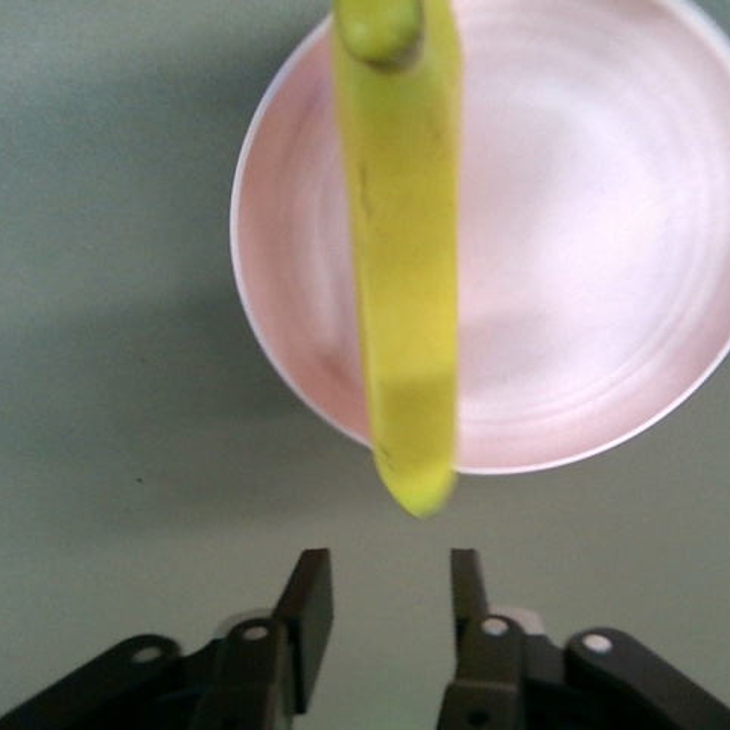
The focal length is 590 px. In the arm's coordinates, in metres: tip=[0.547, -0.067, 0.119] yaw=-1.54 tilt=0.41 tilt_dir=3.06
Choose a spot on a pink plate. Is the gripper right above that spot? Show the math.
Pink plate: at (622, 228)
Spot straight below the gripper: (403, 458)
Gap right in the picture ≈ 0.082 m
Gap up in the picture ≈ 0.067 m
Picture right, in the arm's axes = (cos(yaw), sin(yaw)) = (cos(-1.54), sin(-1.54)) = (0.031, -1.000)
Picture up, in the arm's axes = (-sin(yaw), cos(yaw)) = (1.000, 0.031)
Move = gap right × picture right + gap up × picture up = 0.082 × (0.031, -1.000) + 0.067 × (1.000, 0.031) = (0.070, -0.080) m
Target = tip + move = (0.547, -0.067) + (0.070, -0.080) = (0.617, -0.147) m
Length of the move = √(0.070² + (-0.080)²) = 0.106 m
Lined up (within 0.02 m)? 0.106 ≥ 0.02, so no
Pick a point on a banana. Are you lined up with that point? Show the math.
Banana: at (402, 245)
Spot straight below the gripper: (403, 458)
Gap right in the picture ≈ 0.003 m
Gap up in the picture ≈ 0.083 m
Picture right, in the arm's axes = (cos(yaw), sin(yaw)) = (cos(-1.54), sin(-1.54)) = (0.031, -1.000)
Picture up, in the arm's axes = (-sin(yaw), cos(yaw)) = (1.000, 0.031)
Move = gap right × picture right + gap up × picture up = 0.003 × (0.031, -1.000) + 0.083 × (1.000, 0.031) = (0.083, 0.000) m
Target = tip + move = (0.547, -0.067) + (0.083, 0.000) = (0.630, -0.067) m
Length of the move = √(0.083² + 0.000²) = 0.083 m
Lined up (within 0.02 m)? 0.083 ≥ 0.02, so no
